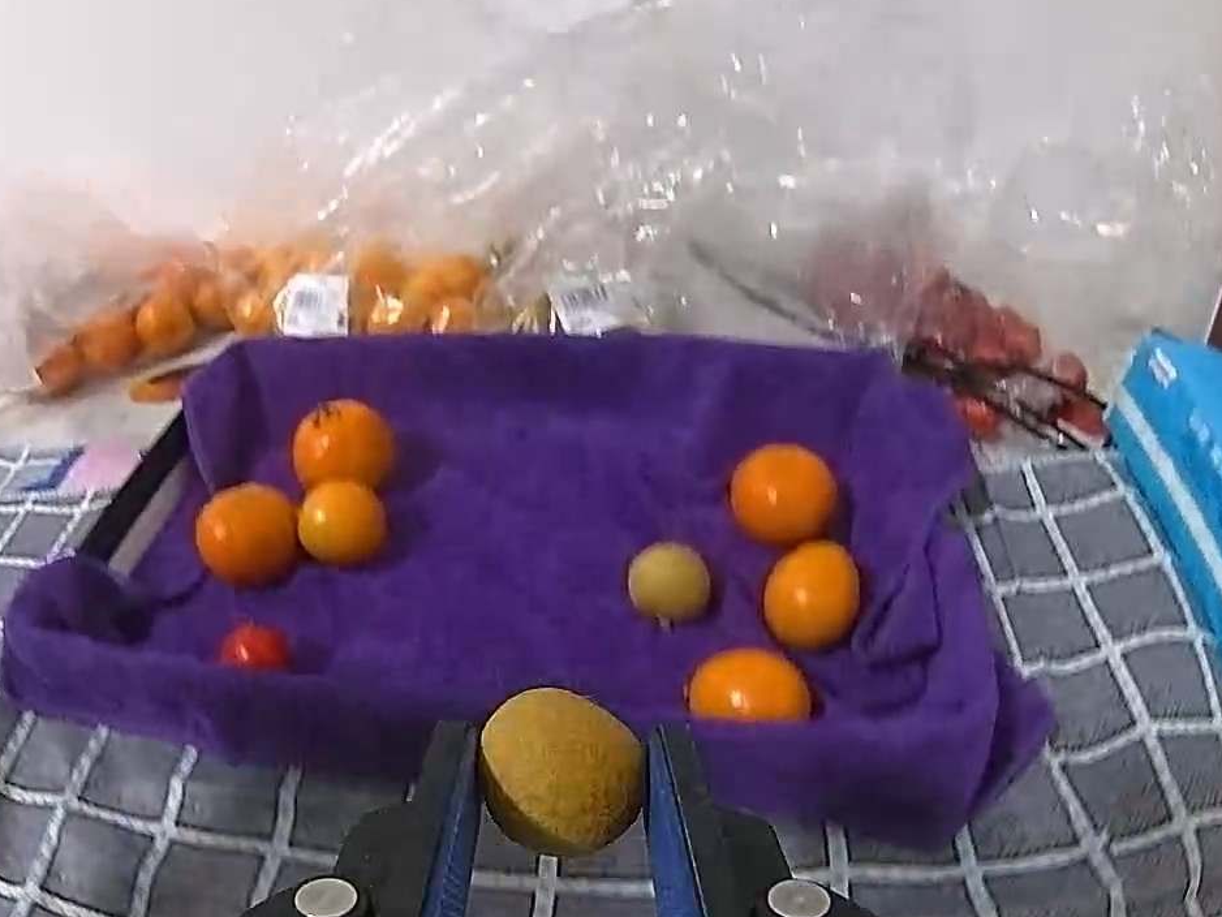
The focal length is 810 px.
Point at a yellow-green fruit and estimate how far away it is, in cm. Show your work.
Pixel: (558, 760)
Opposite edges: (561, 689), (561, 855)
Span in the image = 855 - 689 = 166 px
True span: about 2.4 cm
Depth = focal length * true span / span in the image = 810 * 2.4 / 166 = 11.7 cm
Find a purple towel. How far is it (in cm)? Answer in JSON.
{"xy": [550, 460], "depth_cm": 34.4}
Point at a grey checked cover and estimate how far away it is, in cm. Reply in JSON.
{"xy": [1150, 830], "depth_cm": 19.2}
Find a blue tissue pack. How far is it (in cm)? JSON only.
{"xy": [1201, 477], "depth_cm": 25.0}
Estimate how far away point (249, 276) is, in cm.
46.2
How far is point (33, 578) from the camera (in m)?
0.261
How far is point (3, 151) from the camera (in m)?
0.458
